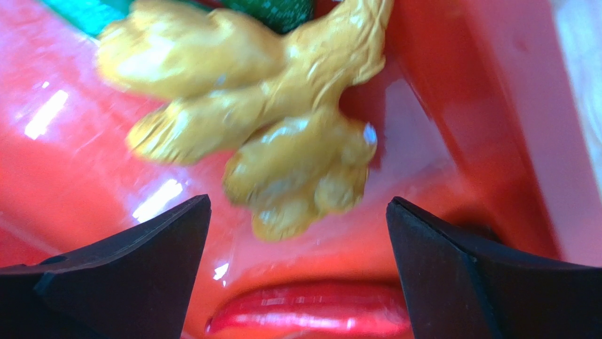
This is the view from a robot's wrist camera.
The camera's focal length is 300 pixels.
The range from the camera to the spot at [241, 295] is 8.9 in.
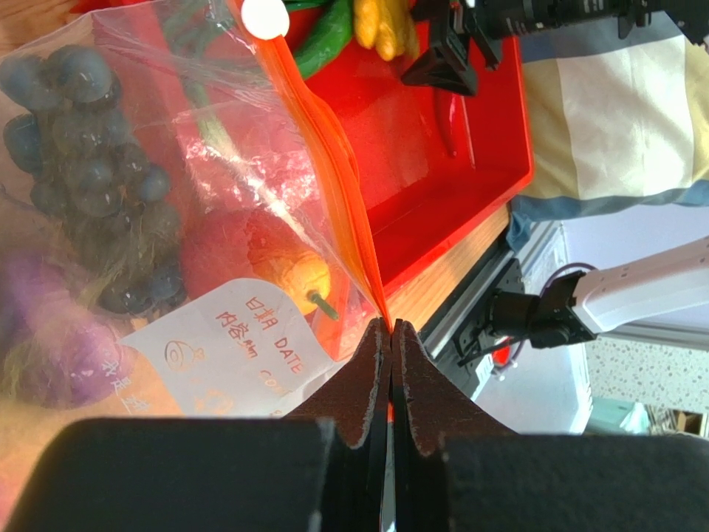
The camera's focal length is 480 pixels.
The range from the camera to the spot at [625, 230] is 31.2 in.
